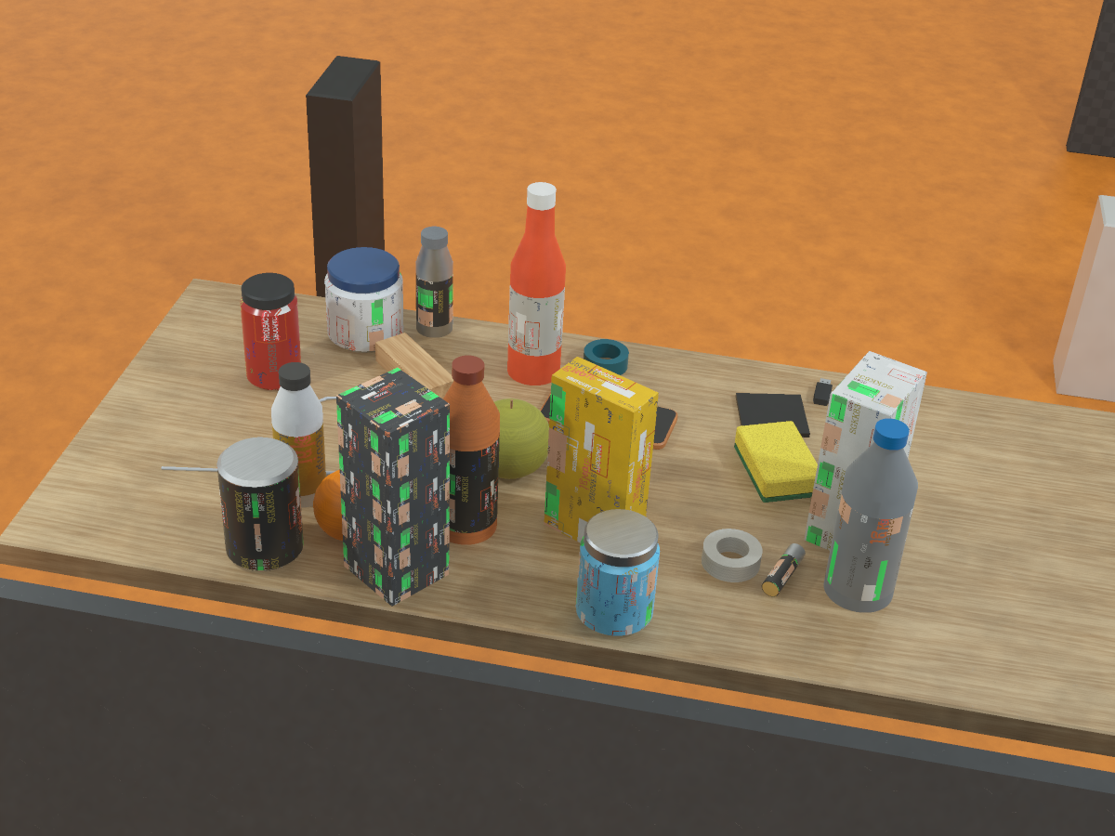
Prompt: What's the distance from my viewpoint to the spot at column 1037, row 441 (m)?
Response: 1.72 m

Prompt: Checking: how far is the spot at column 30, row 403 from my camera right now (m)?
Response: 3.10 m

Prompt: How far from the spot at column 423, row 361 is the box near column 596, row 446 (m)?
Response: 0.34 m

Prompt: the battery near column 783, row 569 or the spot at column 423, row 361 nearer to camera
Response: the battery near column 783, row 569

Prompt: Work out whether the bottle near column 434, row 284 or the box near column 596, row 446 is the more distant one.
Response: the bottle

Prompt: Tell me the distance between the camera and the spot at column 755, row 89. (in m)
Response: 4.45 m

